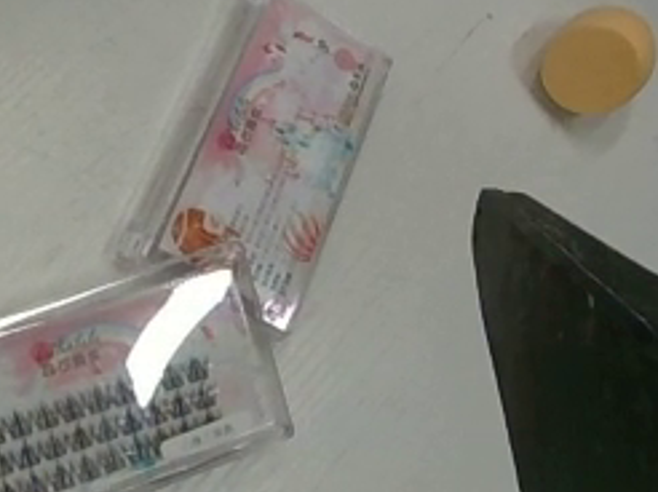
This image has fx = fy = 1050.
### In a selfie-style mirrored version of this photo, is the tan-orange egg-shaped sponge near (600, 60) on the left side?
Yes.

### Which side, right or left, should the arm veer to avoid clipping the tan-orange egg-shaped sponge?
Left.

